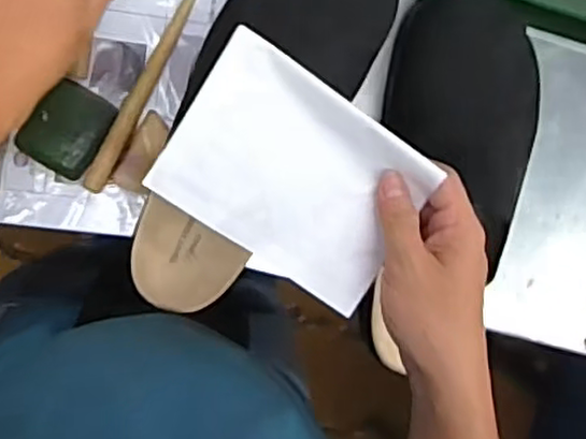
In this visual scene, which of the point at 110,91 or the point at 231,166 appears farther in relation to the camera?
the point at 110,91

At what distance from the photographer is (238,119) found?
43.1cm

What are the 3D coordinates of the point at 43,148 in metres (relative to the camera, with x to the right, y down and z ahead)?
(-0.187, -0.053, 0.534)

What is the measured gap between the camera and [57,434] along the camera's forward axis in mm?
339

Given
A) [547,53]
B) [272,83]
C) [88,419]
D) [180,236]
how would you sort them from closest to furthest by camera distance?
[88,419] → [272,83] → [180,236] → [547,53]

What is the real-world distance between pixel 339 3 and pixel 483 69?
11.7cm

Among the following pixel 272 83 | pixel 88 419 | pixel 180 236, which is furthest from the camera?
pixel 180 236

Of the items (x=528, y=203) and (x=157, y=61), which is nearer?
(x=157, y=61)

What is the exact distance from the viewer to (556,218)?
2.063ft

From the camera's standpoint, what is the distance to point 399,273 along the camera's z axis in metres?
0.397

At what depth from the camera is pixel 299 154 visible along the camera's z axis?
1.401 feet

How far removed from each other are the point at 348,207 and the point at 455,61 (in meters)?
0.171

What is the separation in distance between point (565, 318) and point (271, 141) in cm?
34.4

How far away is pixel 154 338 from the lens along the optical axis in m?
0.485

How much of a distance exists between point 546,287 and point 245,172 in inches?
12.90

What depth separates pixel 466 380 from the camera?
39.1 centimetres

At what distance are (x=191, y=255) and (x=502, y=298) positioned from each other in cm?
28.0

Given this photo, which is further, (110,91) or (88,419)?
(110,91)

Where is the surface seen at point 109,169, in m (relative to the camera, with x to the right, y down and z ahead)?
(-0.138, -0.038, 0.536)

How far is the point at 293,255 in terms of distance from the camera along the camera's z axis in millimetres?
431

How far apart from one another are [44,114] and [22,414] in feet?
0.820

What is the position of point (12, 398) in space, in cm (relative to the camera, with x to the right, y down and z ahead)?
(-14.8, 9.5, 37.8)

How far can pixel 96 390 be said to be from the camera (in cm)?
39.1
